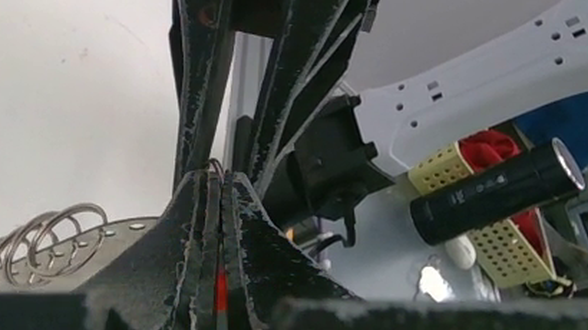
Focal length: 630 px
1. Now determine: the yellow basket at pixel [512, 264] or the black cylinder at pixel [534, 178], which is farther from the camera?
When the yellow basket at pixel [512, 264] and the black cylinder at pixel [534, 178] are compared by camera distance, the farther is the yellow basket.
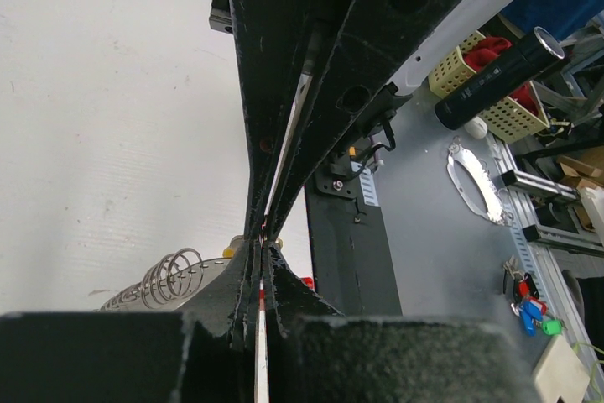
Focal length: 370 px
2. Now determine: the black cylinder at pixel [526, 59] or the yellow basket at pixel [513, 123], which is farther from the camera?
When the black cylinder at pixel [526, 59] and the yellow basket at pixel [513, 123] are compared by camera distance, the farther is the yellow basket.
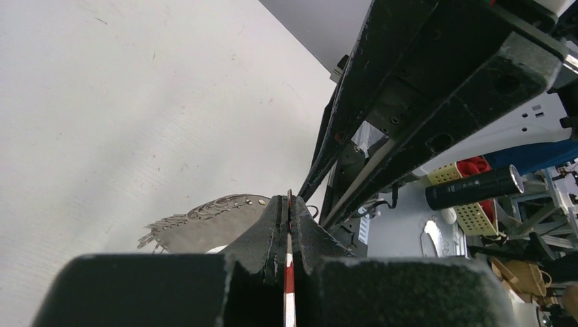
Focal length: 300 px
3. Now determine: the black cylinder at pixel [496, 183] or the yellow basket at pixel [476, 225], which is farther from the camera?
When the black cylinder at pixel [496, 183] and the yellow basket at pixel [476, 225] are compared by camera distance, the farther is the yellow basket.
